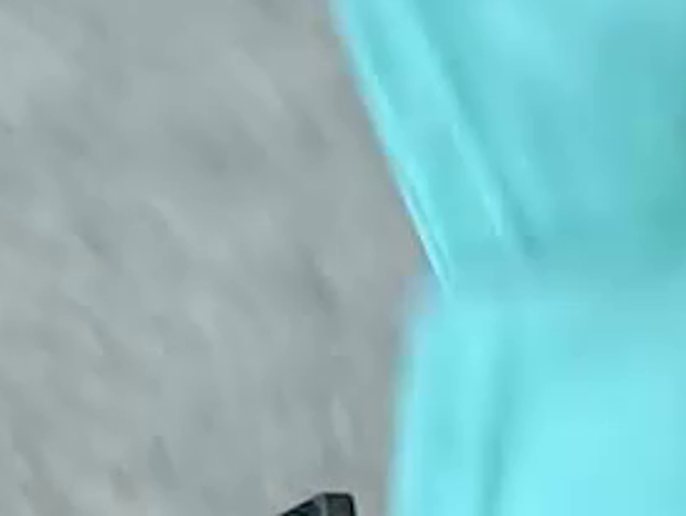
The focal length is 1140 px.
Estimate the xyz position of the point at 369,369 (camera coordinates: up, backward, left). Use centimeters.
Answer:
(-2.5, -25.8, -0.6)

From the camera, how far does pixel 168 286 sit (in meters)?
0.268

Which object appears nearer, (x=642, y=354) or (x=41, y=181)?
(x=642, y=354)

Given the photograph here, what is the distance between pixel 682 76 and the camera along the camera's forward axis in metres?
0.249

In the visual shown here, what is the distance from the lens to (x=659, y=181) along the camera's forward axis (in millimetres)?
248

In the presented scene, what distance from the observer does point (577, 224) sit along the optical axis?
25.1 centimetres

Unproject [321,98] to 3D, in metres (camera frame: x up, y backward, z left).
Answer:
(0.036, -0.265, 0.005)

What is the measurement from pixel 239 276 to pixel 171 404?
0.034m

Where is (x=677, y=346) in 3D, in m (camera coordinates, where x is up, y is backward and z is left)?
(-0.019, -0.241, -0.072)

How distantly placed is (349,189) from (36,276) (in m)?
0.077

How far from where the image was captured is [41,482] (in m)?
0.267

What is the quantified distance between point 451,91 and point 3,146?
107mm

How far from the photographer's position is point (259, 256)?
0.868 feet

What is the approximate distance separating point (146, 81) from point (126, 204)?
1.14 inches

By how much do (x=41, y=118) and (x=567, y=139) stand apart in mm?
123

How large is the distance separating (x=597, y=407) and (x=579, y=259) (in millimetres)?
33

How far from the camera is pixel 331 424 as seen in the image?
258mm

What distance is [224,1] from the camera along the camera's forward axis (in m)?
0.271

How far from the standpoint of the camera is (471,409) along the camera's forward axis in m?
0.252
